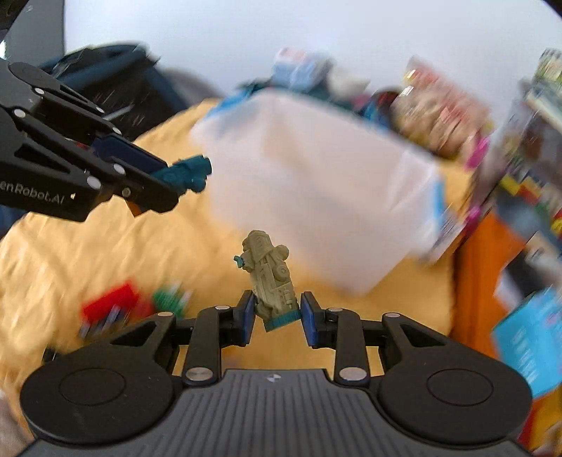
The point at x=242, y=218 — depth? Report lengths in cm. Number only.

32.0

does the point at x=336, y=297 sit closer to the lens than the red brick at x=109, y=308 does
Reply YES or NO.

NO.

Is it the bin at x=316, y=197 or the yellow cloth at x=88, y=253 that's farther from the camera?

yellow cloth

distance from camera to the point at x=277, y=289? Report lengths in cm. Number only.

13.9

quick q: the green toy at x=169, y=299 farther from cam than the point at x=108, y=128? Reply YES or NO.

YES.

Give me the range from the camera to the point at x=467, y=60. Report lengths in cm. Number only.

39.8

